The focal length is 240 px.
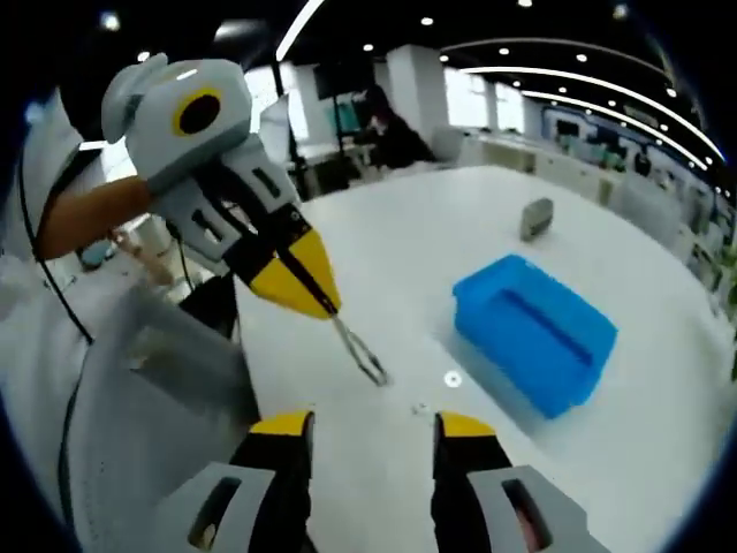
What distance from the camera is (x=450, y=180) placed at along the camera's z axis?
0.739 m

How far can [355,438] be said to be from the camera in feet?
0.607

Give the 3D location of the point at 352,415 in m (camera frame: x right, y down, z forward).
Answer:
(-0.017, 0.110, 0.203)

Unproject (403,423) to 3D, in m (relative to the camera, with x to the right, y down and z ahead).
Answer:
(0.028, 0.113, 0.192)

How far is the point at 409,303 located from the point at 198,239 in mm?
248

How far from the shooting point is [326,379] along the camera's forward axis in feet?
0.769

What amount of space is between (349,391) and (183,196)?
0.690 feet

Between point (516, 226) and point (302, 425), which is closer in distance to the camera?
point (302, 425)

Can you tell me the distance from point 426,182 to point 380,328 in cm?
62.2

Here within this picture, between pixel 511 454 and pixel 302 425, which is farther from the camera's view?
pixel 511 454

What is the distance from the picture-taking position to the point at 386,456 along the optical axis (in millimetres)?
170

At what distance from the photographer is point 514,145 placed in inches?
84.27

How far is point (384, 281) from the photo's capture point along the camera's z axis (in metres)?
0.347

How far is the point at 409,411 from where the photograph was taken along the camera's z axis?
200 mm

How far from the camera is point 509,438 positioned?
0.162m

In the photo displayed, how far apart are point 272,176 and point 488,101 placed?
586.5 cm

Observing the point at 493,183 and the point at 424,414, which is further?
the point at 493,183
